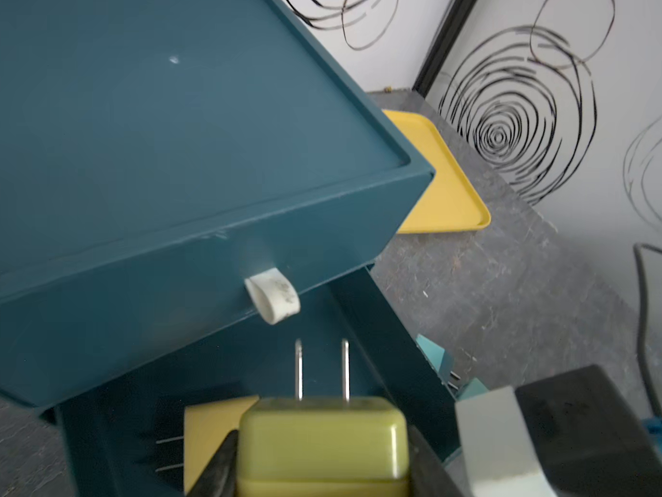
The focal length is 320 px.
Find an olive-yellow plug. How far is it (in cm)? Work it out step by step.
Location: (322, 447)
Endpoints: (239, 442), (407, 442)
Span in pixels = 407 - 239 = 168 px
Real span ≈ 4.0 cm
Distance = focal length × real span / span in pixels = 320 × 4.0 / 168 = 7.6 cm
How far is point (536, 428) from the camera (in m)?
0.090
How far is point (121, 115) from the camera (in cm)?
12.5
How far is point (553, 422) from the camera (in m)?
0.088
